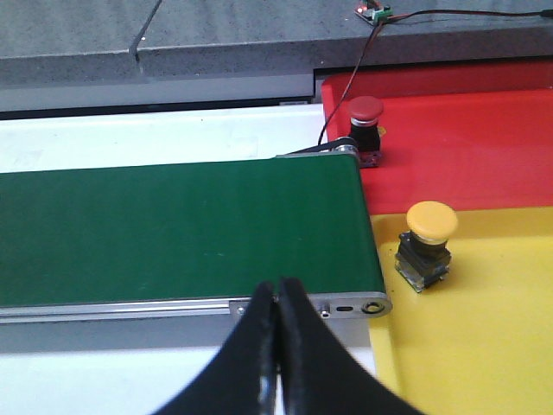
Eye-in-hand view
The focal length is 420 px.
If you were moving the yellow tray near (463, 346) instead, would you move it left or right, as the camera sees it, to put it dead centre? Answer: Left
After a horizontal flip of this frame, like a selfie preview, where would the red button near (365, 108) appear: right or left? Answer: Left
